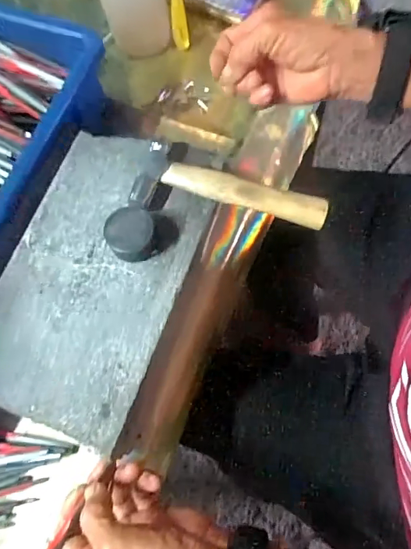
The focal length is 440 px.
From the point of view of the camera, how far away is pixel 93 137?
1.274ft

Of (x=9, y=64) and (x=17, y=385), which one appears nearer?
(x=17, y=385)

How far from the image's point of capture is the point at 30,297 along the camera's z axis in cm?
34.1

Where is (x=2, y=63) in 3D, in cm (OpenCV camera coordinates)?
(-18.2, -18.8, 42.7)

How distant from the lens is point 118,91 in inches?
18.81

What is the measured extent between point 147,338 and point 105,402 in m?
0.053

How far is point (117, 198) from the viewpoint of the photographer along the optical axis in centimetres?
36.6

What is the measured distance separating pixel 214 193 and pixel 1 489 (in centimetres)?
28.1

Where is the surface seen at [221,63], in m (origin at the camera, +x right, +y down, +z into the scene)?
(0.015, -0.174, 0.380)

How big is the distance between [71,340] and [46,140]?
7.19 inches

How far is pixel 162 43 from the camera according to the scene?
0.483 meters

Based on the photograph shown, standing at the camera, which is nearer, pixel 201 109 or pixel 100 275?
pixel 100 275

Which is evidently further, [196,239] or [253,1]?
[253,1]

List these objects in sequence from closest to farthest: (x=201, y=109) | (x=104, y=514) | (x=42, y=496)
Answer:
(x=104, y=514)
(x=42, y=496)
(x=201, y=109)

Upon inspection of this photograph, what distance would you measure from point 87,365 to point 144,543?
0.408 ft

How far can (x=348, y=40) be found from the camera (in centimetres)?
32.8

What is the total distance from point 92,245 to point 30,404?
0.410ft

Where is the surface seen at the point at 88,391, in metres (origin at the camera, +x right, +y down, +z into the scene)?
(-0.082, 0.083, 0.312)

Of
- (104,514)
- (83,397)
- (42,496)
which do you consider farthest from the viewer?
(42,496)

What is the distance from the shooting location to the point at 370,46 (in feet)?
1.078

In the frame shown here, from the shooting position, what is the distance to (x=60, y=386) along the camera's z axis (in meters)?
0.315

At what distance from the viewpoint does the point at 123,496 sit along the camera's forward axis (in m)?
0.324

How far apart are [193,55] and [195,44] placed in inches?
0.41
